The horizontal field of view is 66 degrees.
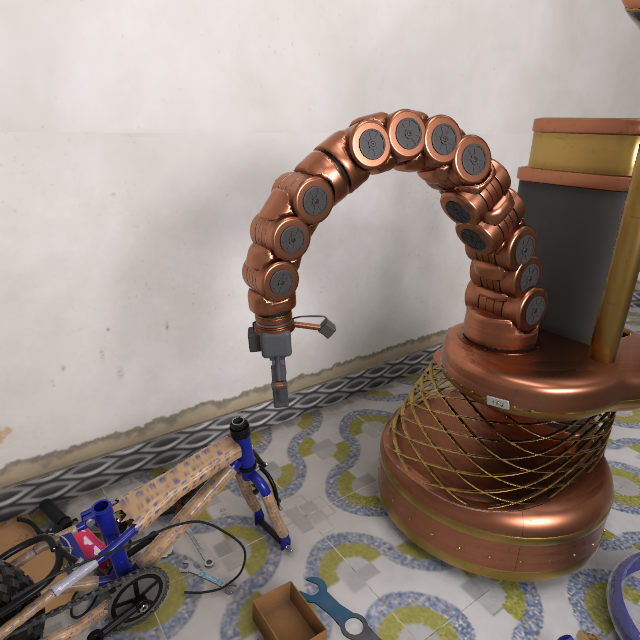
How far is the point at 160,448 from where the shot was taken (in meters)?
1.406

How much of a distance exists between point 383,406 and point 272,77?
110.0 cm

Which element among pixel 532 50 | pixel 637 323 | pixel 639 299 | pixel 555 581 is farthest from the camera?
pixel 639 299

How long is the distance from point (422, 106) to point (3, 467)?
1.548 meters

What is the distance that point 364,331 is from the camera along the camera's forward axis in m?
1.748

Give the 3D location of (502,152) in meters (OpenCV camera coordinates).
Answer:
(0.690, -0.634, 1.870)

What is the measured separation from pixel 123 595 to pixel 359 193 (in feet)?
3.938

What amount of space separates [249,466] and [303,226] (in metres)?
0.549

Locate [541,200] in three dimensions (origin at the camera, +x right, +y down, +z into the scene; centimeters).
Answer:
(50.8, -27.4, 113.5)

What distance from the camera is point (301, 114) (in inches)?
52.76

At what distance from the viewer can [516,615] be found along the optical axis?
1014 millimetres

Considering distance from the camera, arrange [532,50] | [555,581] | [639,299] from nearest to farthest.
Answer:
[555,581] → [532,50] → [639,299]

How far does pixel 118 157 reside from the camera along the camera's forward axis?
1113 millimetres

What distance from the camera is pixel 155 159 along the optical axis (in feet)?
3.805

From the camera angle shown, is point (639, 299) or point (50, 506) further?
point (639, 299)

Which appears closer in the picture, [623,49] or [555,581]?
[555,581]

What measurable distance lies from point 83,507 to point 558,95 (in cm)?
218.1

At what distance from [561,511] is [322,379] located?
85.9 cm

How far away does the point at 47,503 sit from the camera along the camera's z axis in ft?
4.056

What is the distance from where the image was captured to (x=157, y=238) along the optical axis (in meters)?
1.221

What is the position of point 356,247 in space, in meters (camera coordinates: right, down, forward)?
(0.118, -0.235, 1.602)

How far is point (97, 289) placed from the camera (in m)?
1.178
